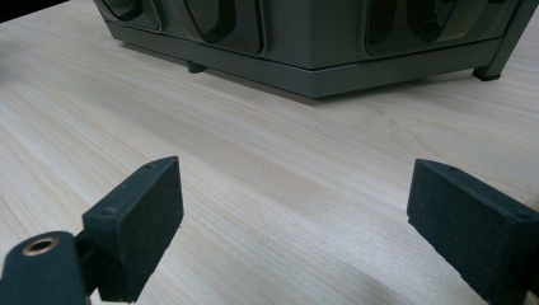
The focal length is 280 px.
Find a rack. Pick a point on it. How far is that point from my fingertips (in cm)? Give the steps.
Where the fingertips would meet: at (290, 168), depth: about 11.2 cm
Rack: at (318, 62), depth: about 14.2 cm
Ahead = object depth - fingertip depth = 14.2 - 11.2 = 3.0 cm
Right of the fingertips: about 1.7 cm
Down from the fingertips: about -5.3 cm
Total distance = sqrt(ahead^2 + right^2 + down^2) = sqrt(3.0^2 + 1.7^2 + (-5.3)^2) = 6.3 cm
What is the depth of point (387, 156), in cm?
13.2
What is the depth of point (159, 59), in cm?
24.0
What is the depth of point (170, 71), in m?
0.220
